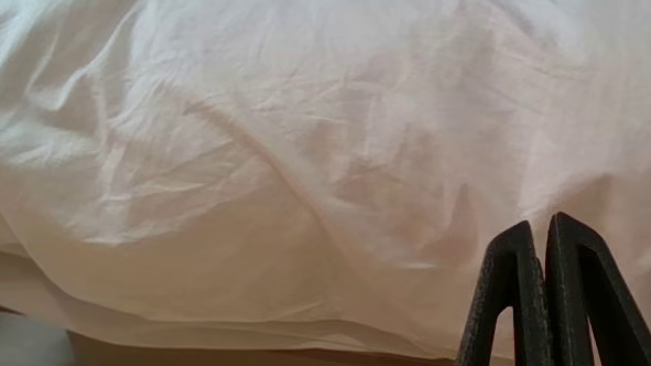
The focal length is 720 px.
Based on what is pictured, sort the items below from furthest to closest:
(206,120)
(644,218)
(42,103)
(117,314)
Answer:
(117,314)
(42,103)
(206,120)
(644,218)

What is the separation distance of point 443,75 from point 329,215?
0.423 ft

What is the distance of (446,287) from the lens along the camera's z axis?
1.739 ft

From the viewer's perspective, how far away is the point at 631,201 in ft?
1.528

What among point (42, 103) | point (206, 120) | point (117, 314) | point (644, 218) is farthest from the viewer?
point (117, 314)

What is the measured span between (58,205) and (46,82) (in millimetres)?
92

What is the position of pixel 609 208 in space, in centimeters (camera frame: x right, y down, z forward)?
(19.2, 1.6, 47.1)

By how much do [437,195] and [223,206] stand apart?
15.3 cm

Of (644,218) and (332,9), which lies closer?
(644,218)

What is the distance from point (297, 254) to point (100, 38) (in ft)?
0.704

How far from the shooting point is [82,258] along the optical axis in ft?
1.898

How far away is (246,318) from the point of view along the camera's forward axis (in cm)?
60.0

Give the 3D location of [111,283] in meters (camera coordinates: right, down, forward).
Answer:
(-0.158, 0.079, 0.589)

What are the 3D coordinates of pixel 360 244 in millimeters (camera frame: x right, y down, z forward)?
(26, 44, 532)

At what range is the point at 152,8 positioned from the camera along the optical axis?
60.0 centimetres

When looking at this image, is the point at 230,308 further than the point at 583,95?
Yes

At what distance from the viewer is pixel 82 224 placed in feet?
1.866

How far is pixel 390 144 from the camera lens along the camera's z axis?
51.9 cm

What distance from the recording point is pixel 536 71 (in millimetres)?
514

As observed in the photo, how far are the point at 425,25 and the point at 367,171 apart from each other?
0.393ft

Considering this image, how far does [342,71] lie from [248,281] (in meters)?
0.174

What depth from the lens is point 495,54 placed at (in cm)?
53.2

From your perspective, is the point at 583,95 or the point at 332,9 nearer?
the point at 583,95
